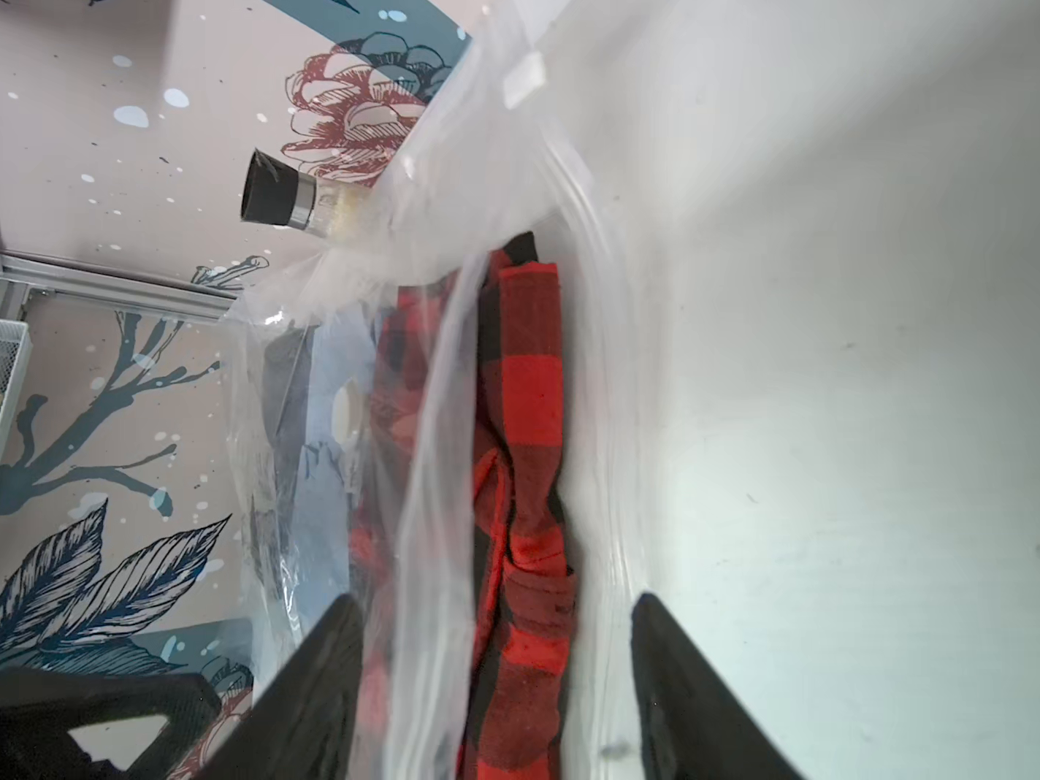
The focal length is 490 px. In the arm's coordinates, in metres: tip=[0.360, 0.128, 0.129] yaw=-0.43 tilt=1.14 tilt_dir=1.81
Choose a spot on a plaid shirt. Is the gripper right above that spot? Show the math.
Plaid shirt: at (521, 396)
Where the gripper would land: (782, 581)
Offset right in the picture ~ -0.090 m
Offset up in the picture ~ 0.069 m
Picture right, in the arm's axes = (cos(yaw), sin(yaw)) = (cos(-0.43), sin(-0.43)) = (0.909, -0.417)
Picture up, in the arm's axes = (-sin(yaw), cos(yaw)) = (0.417, 0.909)
Move = offset right * picture right + offset up * picture up = -0.090 * (0.909, -0.417) + 0.069 * (0.417, 0.909) = (-0.053, 0.100) m
New position = tip + move = (0.360, 0.128) + (-0.053, 0.100) = (0.307, 0.228) m
Length of the move = sqrt((-0.053)**2 + 0.100**2) = 0.113 m
Lined up (within 0.02 m)? 0.113 >= 0.02, so no
